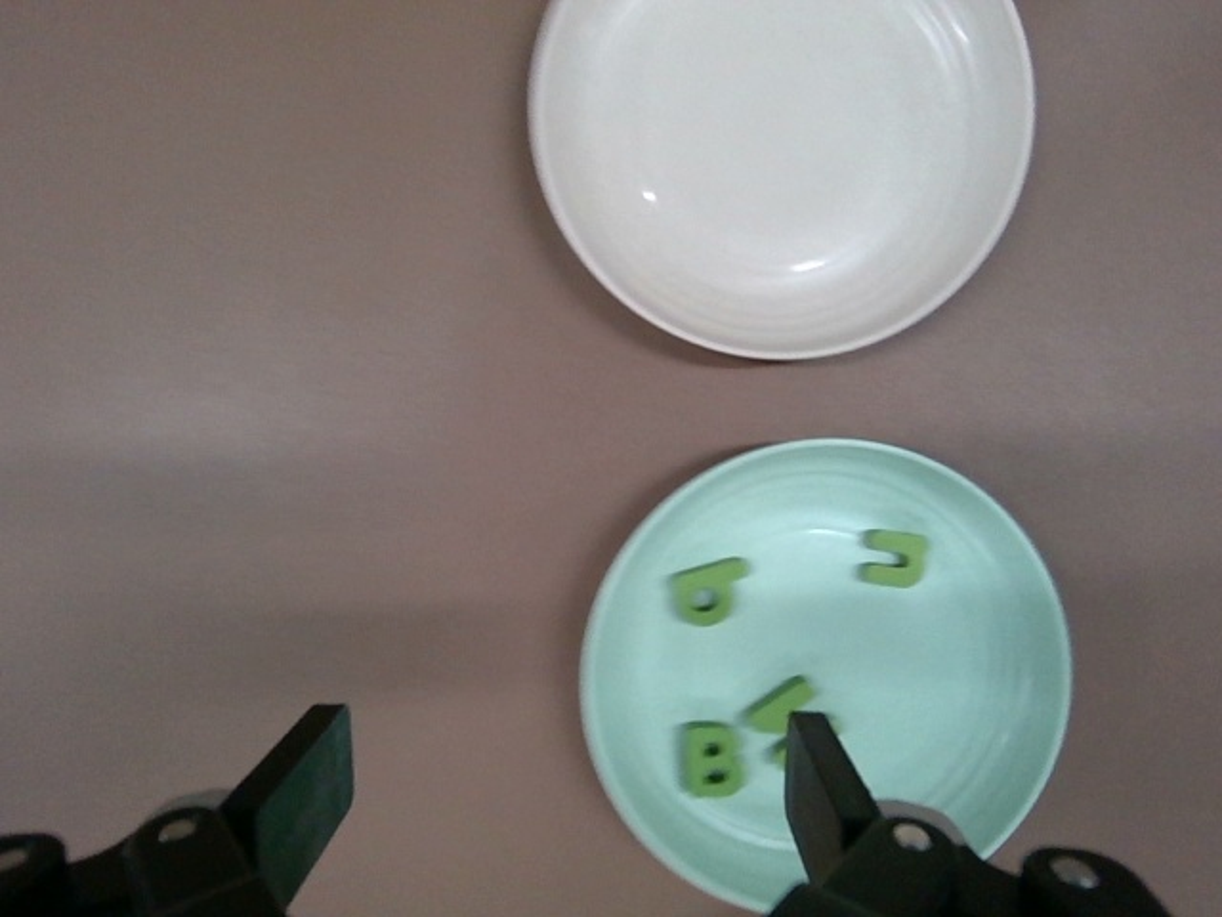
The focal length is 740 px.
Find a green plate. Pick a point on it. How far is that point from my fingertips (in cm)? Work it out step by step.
Where the fingertips would meet: at (570, 746), depth ≈ 16.4 cm
Green plate: at (936, 654), depth ≈ 31.5 cm
Forward = object depth − fingertip depth = 31.5 − 16.4 = 15.1 cm
Right of the fingertips ≈ 14.7 cm
Down from the fingertips ≈ 1.8 cm
Total distance = √(forward² + right² + down²) = √(15.1² + 14.7² + 1.8²) = 21.2 cm
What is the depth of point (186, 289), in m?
0.315
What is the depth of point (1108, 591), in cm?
31.9
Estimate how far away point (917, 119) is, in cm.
30.6
